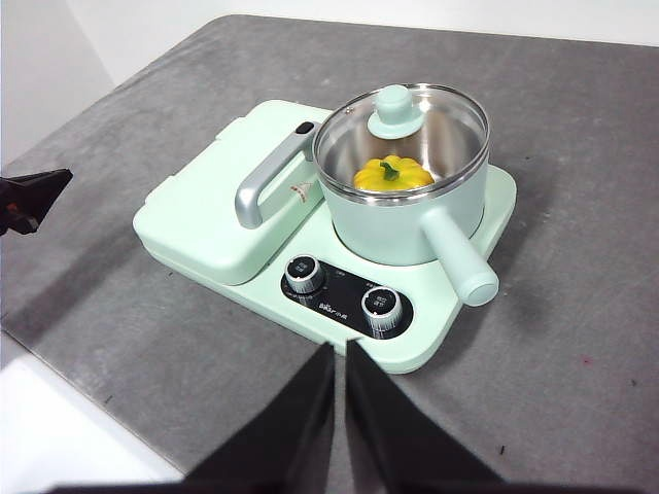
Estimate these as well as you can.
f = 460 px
The straight-line distance between the pumpkin at column 393, row 173 and the surface at column 352, row 207 is five centimetres.
In the real scene, the surface at column 375, row 226 and the surface at column 508, row 461 are separated by twenty-one centimetres, point to point.
The depth of the pumpkin at column 393, row 173 is forty-one centimetres.
The range from the camera to the surface at column 252, row 62 is eighty-nine centimetres.
The image puts the surface at column 182, row 331 at a depth of fifty centimetres.
As the crow flies, the surface at column 520, row 49 to the surface at column 252, row 62 is forty-eight centimetres.
